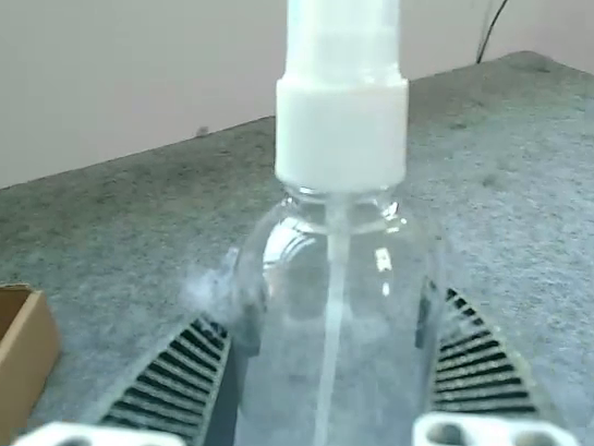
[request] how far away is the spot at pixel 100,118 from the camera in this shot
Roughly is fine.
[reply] 419mm.
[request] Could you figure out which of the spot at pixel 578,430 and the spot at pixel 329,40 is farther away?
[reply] The spot at pixel 578,430.
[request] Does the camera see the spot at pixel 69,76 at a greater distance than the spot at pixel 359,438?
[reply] Yep.
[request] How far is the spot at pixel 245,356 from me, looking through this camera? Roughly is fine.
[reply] 94mm.
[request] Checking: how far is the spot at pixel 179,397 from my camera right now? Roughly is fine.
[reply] 85mm.
